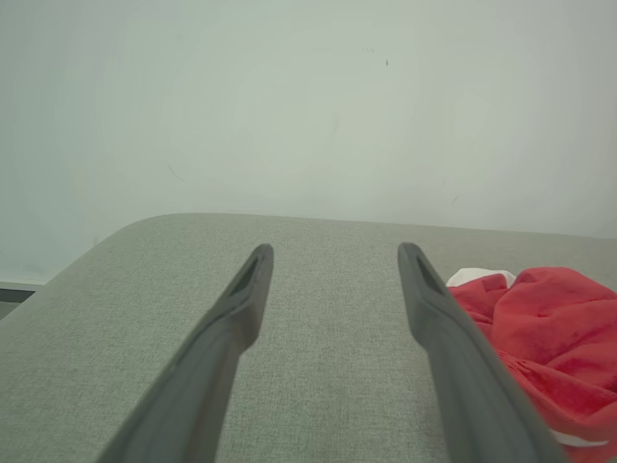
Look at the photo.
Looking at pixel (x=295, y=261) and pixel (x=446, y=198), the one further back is pixel (x=446, y=198).
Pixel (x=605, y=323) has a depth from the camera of 19.7 cm.
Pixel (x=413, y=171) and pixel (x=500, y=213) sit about 22.5 cm from each other.
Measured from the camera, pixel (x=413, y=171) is 62.7 cm away.
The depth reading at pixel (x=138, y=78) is 59.2 cm.
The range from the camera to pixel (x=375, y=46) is 54.9 cm.
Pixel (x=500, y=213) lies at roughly 65.1 cm from the camera.
